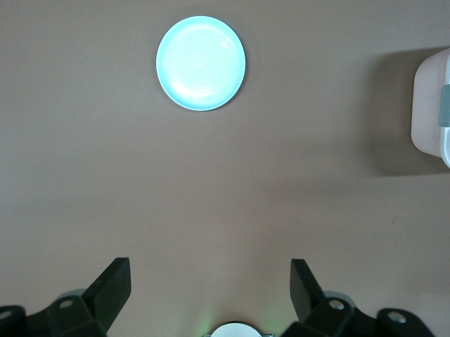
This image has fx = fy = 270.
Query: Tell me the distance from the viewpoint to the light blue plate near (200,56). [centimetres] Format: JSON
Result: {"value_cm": 56.5}
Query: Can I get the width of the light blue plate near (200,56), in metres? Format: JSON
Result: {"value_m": 0.184}
